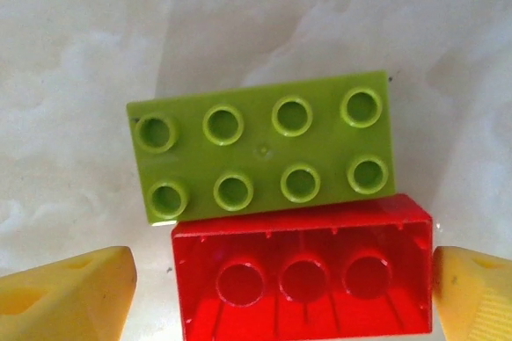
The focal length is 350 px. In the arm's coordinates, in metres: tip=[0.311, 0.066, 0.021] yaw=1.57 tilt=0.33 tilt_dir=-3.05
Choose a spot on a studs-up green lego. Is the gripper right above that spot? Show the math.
Studs-up green lego: pixel (296, 143)
Where the gripper would land: (284, 264)
Gap right in the image ≈ 0.003 m
Gap up in the image ≈ 0.034 m
Image right, in the arm's axes = (cos(yaw), sin(yaw)) = (cos(1.57), sin(1.57)) = (0.001, 1.000)
Image up, in the arm's axes = (-sin(yaw), cos(yaw)) = (-1.000, 0.001)
Move = gap right × image right + gap up × image up = 0.003 × (0.001, 1.000) + 0.034 × (-1.000, 0.001) = (-0.034, 0.003) m
Goal = tip + move = (0.311, 0.066) + (-0.034, 0.003) = (0.277, 0.069) m
Distance to move = √((-0.034)² + 0.003²) = 0.034 m
Lined up (within 0.02 m)? 0.034 ≥ 0.02, so no
